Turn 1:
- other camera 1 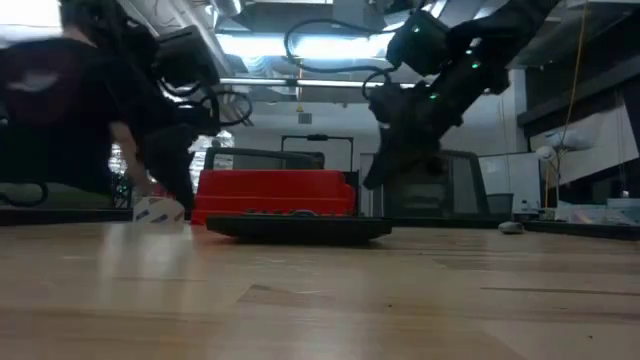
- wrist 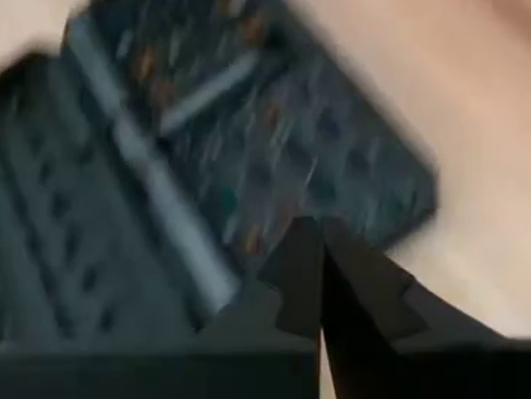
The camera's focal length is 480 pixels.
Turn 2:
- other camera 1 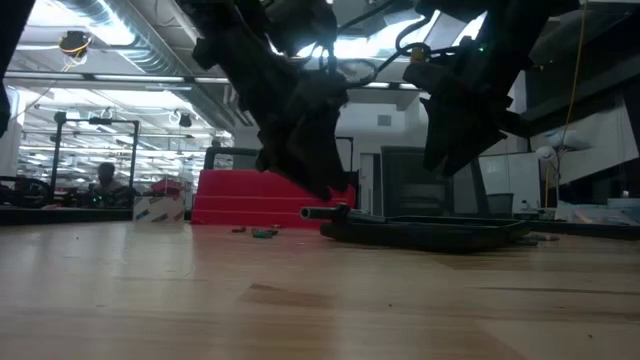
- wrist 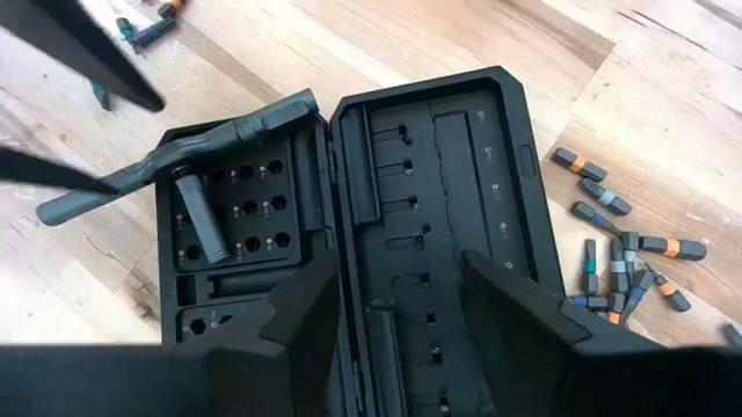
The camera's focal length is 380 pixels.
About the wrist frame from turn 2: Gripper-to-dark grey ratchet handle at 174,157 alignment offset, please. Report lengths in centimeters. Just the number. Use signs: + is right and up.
(-10.2, 1.7)

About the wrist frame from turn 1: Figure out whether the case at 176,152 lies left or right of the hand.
left

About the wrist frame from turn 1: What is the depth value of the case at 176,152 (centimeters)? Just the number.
19.2

